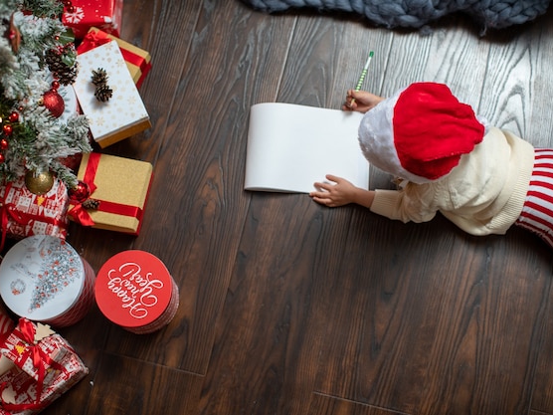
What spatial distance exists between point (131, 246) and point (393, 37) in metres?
0.75

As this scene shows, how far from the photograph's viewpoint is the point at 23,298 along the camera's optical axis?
3.50 feet

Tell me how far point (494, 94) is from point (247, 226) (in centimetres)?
62

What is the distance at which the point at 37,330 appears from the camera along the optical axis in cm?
104

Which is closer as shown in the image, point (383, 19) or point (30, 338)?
point (30, 338)

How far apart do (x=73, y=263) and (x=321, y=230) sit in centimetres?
51

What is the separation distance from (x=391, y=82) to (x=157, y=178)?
22.1 inches

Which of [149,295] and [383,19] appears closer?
[149,295]

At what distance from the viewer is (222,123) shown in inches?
49.2

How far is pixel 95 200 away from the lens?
114cm

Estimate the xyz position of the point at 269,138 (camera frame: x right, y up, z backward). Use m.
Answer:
(-0.02, 0.15, -1.21)

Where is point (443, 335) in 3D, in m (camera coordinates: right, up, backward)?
(0.35, -0.27, -1.16)

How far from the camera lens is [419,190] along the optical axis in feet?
3.40

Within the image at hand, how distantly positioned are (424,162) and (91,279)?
0.70m

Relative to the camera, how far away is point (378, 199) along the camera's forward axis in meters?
1.15

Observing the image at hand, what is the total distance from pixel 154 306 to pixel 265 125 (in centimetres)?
45

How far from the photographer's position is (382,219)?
1.20 meters

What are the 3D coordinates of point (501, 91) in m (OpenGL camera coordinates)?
(0.49, 0.26, -1.23)

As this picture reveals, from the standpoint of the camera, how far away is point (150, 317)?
1056mm

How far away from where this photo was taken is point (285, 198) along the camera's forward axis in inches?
47.8
